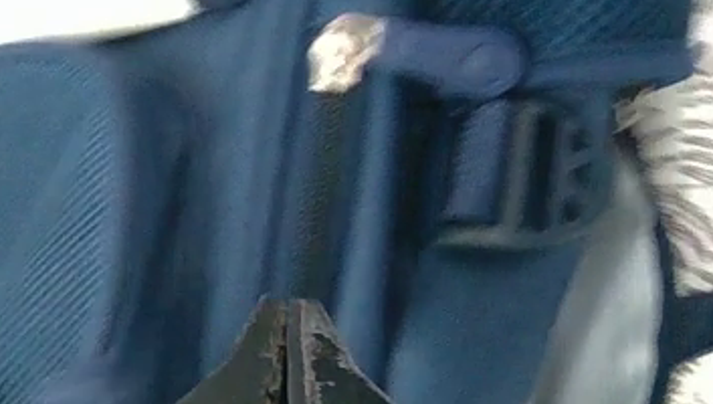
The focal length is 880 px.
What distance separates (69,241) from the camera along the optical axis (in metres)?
0.186

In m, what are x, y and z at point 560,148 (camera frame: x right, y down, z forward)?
(0.043, -0.011, 0.190)

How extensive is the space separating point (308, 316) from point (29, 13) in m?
0.138

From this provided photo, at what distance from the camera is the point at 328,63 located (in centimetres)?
17.9

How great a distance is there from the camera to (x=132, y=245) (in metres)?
0.180

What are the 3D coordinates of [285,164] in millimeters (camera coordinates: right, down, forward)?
(-15, -8, 183)

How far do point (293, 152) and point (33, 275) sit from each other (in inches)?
2.59

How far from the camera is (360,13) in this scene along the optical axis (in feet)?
0.586

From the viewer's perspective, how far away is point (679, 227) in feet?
0.777

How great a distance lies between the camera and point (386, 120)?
182 mm

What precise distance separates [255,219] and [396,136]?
0.113 ft

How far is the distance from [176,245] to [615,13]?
0.347 feet

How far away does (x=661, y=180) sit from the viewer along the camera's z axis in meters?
0.241

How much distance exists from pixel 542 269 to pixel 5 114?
133mm

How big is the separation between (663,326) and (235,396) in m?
0.165

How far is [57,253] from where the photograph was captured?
0.616 feet

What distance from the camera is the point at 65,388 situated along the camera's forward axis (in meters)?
0.183

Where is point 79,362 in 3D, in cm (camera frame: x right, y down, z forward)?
(-5.9, 3.4, 18.2)
